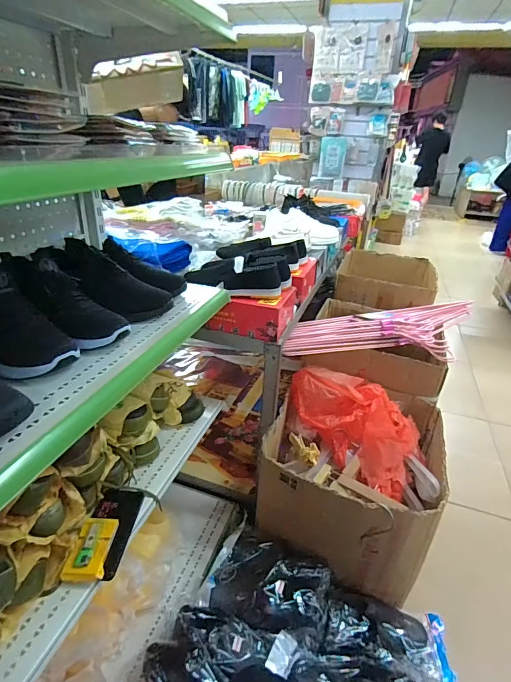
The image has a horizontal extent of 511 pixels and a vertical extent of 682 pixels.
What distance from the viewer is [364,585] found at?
0.962 metres

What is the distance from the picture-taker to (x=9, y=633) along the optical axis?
52.3cm

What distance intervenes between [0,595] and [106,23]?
0.926m

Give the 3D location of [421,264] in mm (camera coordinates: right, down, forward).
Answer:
(738, -342, 1698)

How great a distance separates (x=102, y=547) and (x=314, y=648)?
1.784 ft

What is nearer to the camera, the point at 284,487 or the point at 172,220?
the point at 284,487

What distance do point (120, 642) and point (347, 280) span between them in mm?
1272

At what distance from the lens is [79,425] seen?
0.500 metres

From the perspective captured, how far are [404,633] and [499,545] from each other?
567mm

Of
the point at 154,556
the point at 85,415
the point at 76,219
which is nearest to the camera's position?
the point at 85,415

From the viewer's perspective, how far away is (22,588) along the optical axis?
550 millimetres

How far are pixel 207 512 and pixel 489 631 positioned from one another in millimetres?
859

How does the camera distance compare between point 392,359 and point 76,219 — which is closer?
point 76,219

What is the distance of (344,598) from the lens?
36.43 inches

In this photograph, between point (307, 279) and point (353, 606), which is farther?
point (307, 279)

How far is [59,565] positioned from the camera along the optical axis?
60.9 centimetres

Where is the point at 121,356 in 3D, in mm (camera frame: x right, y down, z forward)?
(-209, 23, 596)

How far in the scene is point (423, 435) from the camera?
3.758ft

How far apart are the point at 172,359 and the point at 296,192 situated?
51.72 inches

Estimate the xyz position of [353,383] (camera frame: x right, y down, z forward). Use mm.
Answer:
(277, 120, 1082)

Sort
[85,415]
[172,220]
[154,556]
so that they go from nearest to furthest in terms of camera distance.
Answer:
[85,415], [154,556], [172,220]

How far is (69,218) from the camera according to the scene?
33.57 inches

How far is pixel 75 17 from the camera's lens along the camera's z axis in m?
0.657
